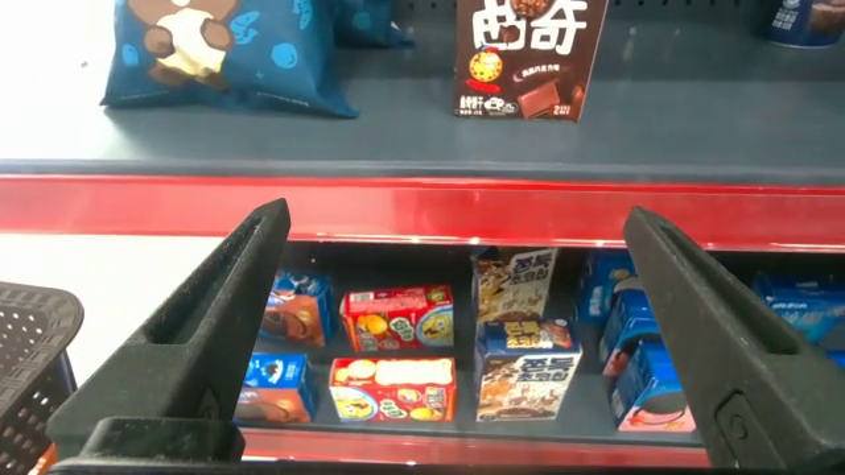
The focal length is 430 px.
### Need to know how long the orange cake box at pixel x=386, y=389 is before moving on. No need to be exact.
Approximately 15 centimeters.

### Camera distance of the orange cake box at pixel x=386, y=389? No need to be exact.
Approximately 53 centimeters.

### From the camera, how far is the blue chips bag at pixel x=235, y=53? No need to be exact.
Approximately 29 centimeters.

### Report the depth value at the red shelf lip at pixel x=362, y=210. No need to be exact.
Approximately 28 centimeters.

